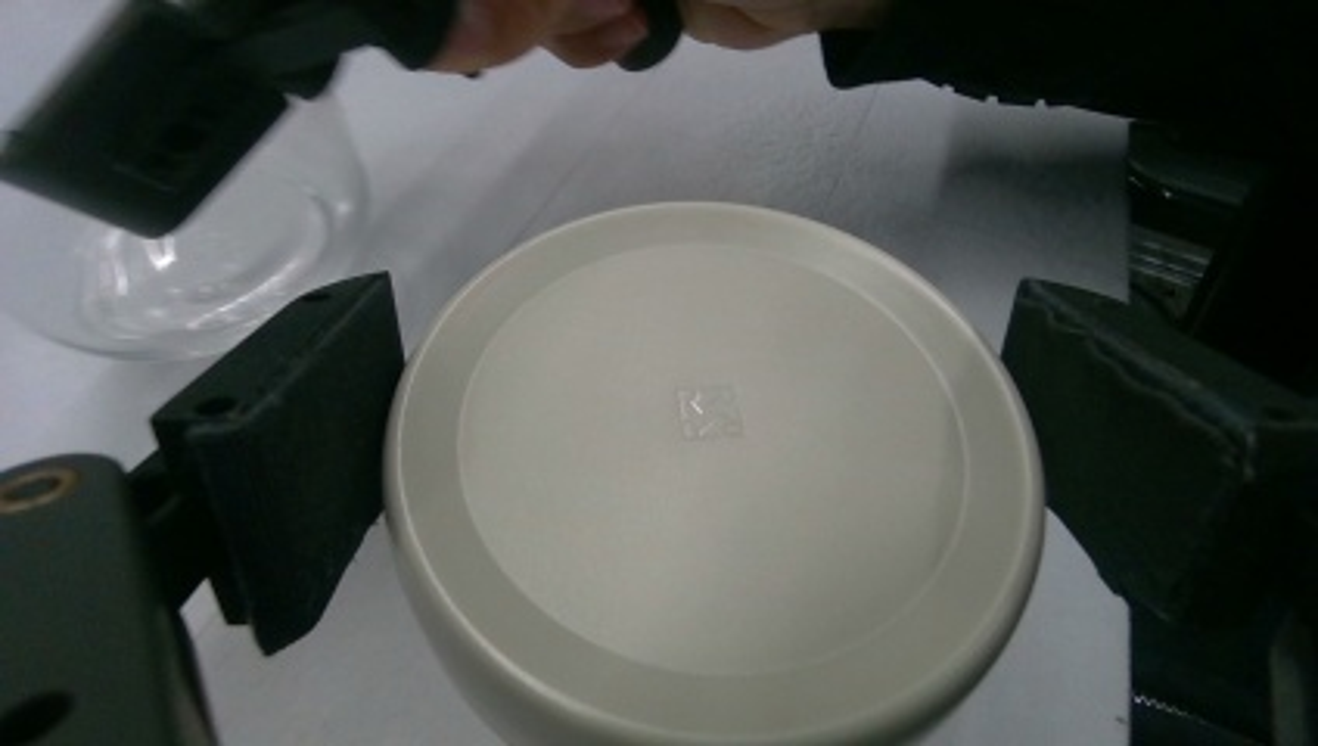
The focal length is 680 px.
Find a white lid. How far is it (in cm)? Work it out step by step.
Pixel: (710, 464)
Endpoints: (387, 475), (1039, 475)
Size in the image = 1039 - 387 = 652 px
True size ≈ 7.1 cm
Depth = focal length · true size / size in the image = 680 · 7.1 / 652 = 7.4 cm
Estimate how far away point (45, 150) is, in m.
0.092
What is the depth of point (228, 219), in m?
0.230
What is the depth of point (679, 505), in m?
0.072
